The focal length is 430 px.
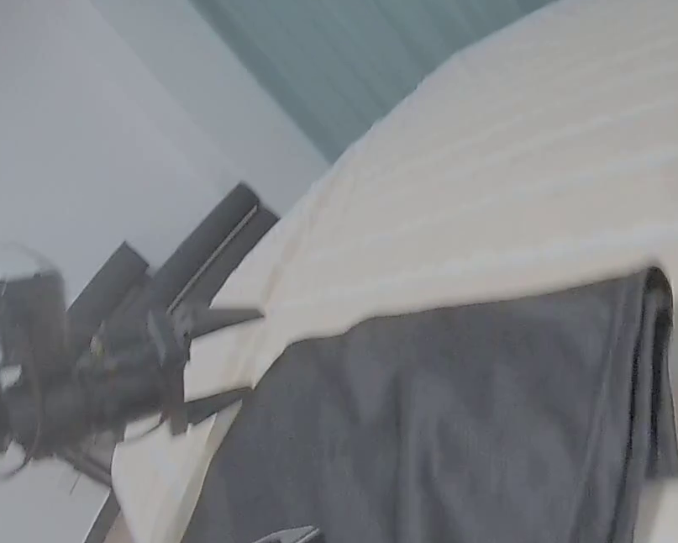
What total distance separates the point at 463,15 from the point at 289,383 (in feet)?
5.568

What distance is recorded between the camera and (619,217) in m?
0.206

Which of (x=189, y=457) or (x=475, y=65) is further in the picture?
(x=475, y=65)

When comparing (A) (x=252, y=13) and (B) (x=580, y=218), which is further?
(A) (x=252, y=13)

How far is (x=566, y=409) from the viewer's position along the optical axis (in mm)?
137

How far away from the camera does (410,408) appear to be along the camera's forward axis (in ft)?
0.647

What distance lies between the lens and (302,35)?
2069 millimetres

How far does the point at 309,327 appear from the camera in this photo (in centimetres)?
42.9

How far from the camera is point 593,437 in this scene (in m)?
0.120

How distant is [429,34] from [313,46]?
633 millimetres

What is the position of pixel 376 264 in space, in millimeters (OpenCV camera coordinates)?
(35, -7, 414)

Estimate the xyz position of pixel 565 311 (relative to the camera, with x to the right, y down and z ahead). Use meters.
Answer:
(0.094, 0.016, 0.166)

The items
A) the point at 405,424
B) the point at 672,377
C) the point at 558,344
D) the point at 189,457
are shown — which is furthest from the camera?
the point at 189,457

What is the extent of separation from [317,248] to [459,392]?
1.469ft

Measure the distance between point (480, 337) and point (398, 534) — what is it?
0.311 feet

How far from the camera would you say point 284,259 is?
697 mm

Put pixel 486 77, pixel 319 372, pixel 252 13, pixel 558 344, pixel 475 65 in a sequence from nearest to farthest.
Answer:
pixel 558 344 → pixel 319 372 → pixel 486 77 → pixel 475 65 → pixel 252 13

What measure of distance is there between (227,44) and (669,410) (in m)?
2.732

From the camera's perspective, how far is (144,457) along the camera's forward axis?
1.851 ft

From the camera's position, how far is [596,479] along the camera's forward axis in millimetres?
109

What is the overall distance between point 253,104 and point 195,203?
0.608 metres

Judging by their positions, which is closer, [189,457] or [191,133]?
[189,457]

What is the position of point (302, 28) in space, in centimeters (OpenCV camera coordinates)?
(-23.3, -113.7, 203.8)
